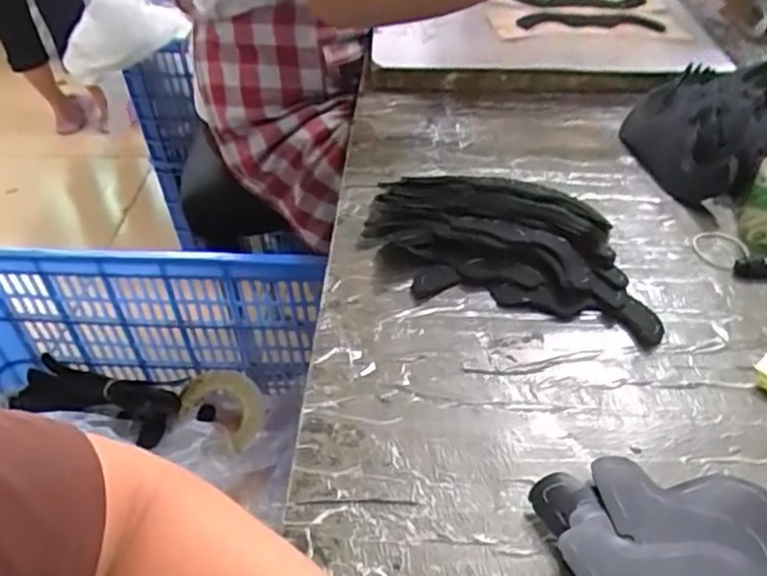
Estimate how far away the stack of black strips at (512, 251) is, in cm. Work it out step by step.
Opposite edges: (360, 246), (646, 306)
True size ≈ 25.9 cm
Size in pixels = sqrt((646 - 360)^2 + (306 - 246)^2) = 292 px
Focal length ≈ 660 px
Distance = focal length * true size / size in pixels = 660 * 25.9 / 292 = 58.5 cm
